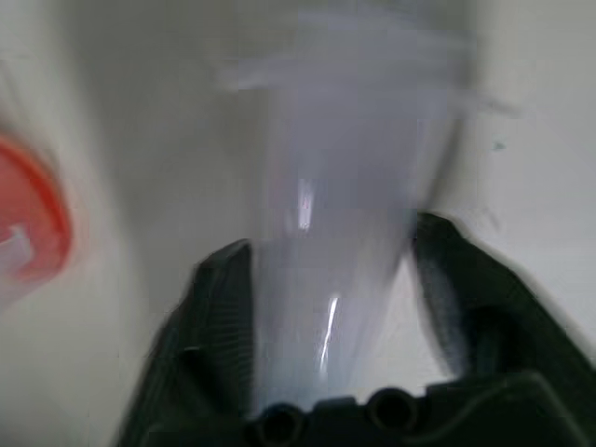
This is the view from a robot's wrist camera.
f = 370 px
<question>Checking: how far is point (60, 148) from my camera right now? Measure in m. Return JSON.</question>
<answer>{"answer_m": 0.133}</answer>
<question>Checking: how far is point (211, 301) from my camera right now? Measure in m. Return JSON.</question>
<answer>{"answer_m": 0.074}</answer>
<question>Checking: how far is point (383, 270) from my camera right now? Measure in m. Return JSON.</question>
<answer>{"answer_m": 0.101}</answer>
